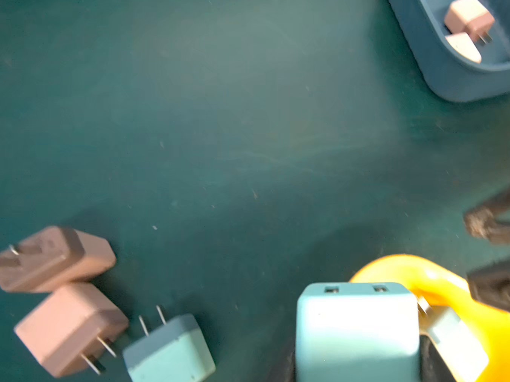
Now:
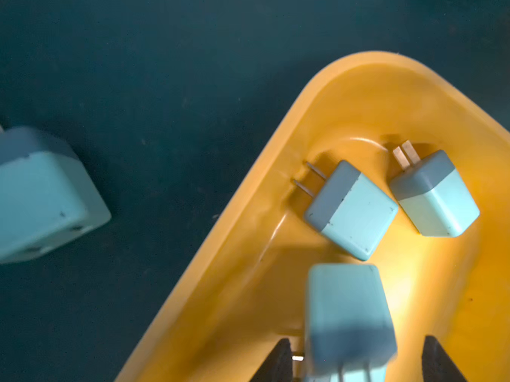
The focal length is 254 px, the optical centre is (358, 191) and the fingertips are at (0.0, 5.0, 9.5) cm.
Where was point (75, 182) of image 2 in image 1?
[198, 349]
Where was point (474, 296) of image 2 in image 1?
out of view
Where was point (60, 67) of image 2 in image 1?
[193, 262]
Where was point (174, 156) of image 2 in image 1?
[254, 315]
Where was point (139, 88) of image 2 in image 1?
[235, 268]
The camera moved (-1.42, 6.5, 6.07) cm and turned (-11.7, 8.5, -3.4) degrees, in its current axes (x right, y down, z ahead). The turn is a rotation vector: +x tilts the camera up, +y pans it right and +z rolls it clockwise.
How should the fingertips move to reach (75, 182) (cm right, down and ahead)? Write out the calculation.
Same point in image 1: (198, 349)
Lens distortion: small, but non-square pixels can throw off triangulation
Estimated depth ≈ 12.1 cm
Right of the camera = (x - centre x) × depth / focal length = (75 - 358) × 12.1 / 254 = -13.5 cm
Down from the camera = (y - centre y) × depth / focal length = (182 - 191) × 12.1 / 254 = -0.4 cm
From the fingertips = (right, down, depth) - fingertips = (-13.5, -0.4, 12.1) - (0.0, 5.0, 9.5) = (-13.5, -5.4, 2.6) cm
Would closing now pinch that exact spot? no
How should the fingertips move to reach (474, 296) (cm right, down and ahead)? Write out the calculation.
Same point in image 1: out of view, so can't triangulate
Estimated depth ≈ 16.7 cm
Right of the camera ≈ 7.6 cm
Down from the camera ≈ 6.4 cm
From the fingertips = (right, down, depth) - fingertips = (7.6, 6.4, 16.7) - (0.0, 5.0, 9.5) = (7.6, 1.4, 7.2) cm
Would closing now pinch that exact spot? no
